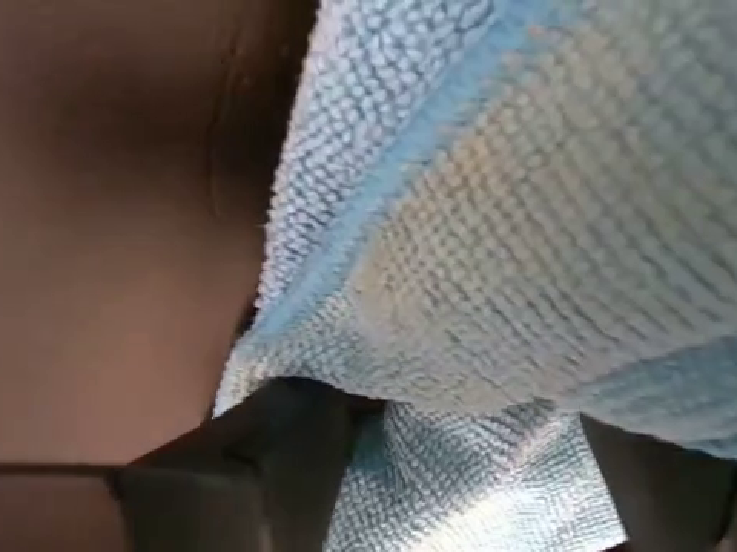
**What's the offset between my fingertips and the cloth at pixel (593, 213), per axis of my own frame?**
right 0.009 m, up 0.043 m and back 0.041 m

